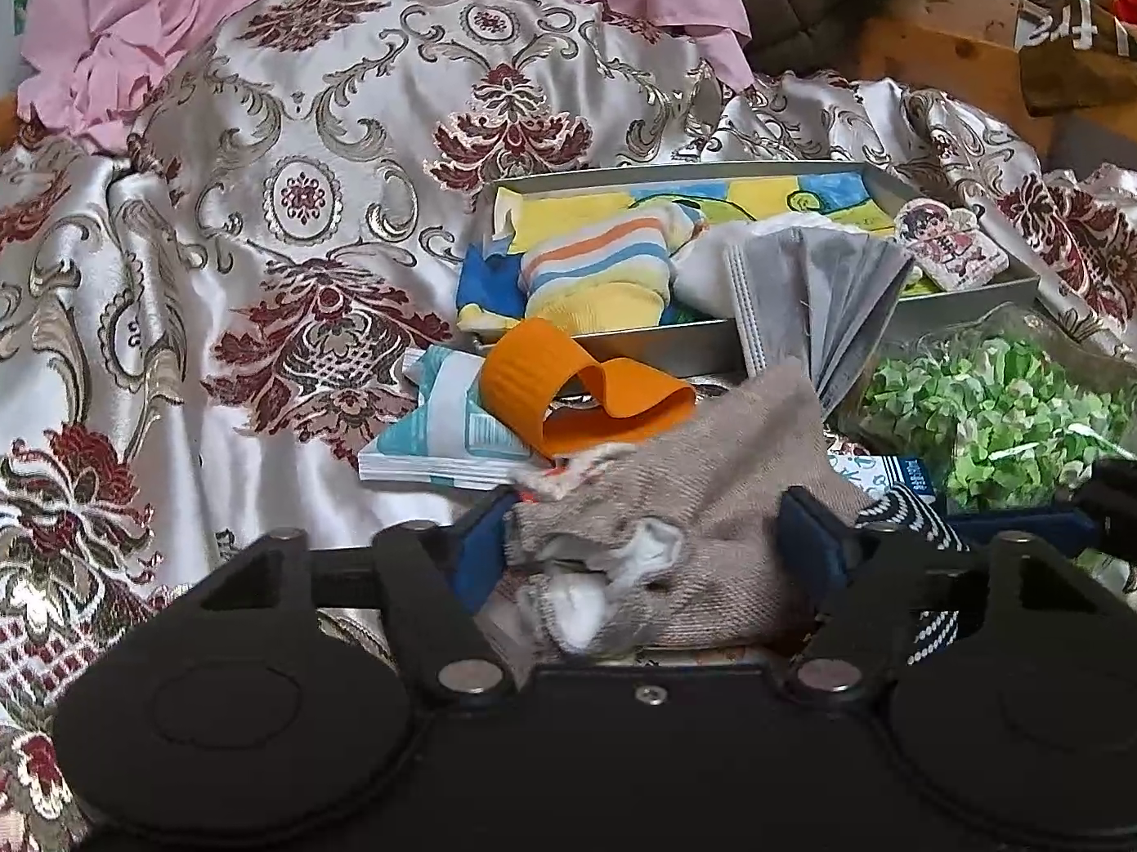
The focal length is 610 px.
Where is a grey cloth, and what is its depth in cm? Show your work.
Location: (814, 293)
Edges: (725, 257), (878, 341)
Size in the image = √((878 − 725)² + (341 − 257)²) = 175 px
Actual size ≈ 8.1 cm
Depth = focal length × actual size ÷ size in the image = 610 × 8.1 ÷ 175 = 28.2 cm
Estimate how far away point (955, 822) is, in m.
0.036
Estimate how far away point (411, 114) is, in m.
0.463
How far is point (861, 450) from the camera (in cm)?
25.9
